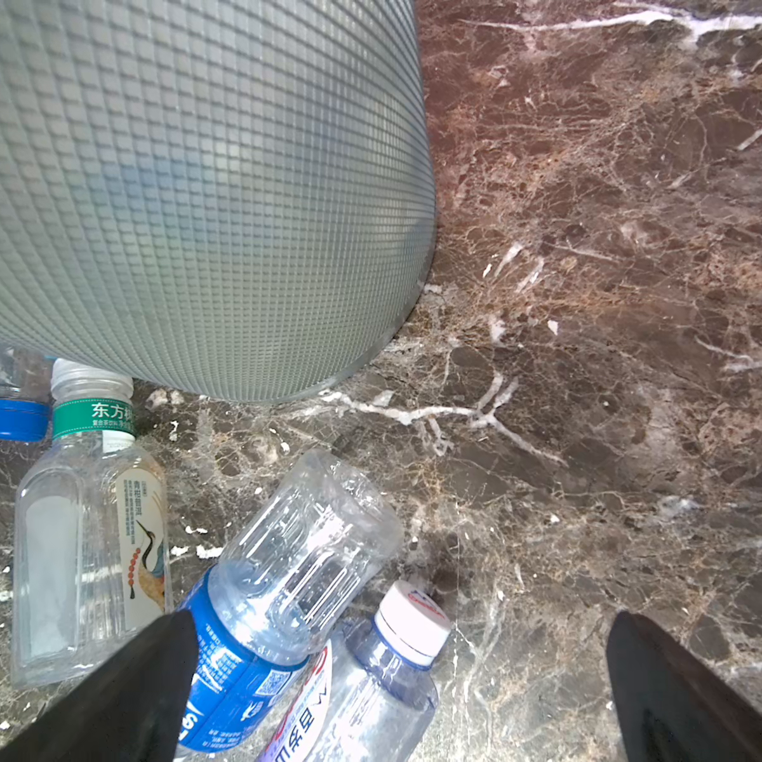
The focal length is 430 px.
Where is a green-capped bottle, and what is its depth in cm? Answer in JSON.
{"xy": [85, 547], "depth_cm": 21.1}
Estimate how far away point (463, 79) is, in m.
0.284
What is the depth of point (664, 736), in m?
0.075
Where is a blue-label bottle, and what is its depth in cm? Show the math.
Location: (270, 613)
Endpoints: (210, 568), (319, 652)
Size in pixels = √((319 - 210)² + (652 - 568)²) = 138 px
True size ≈ 6.1 cm
Distance = focal length · true size / size in pixels = 430 · 6.1 / 138 = 19.0 cm
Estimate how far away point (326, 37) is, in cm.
11.7
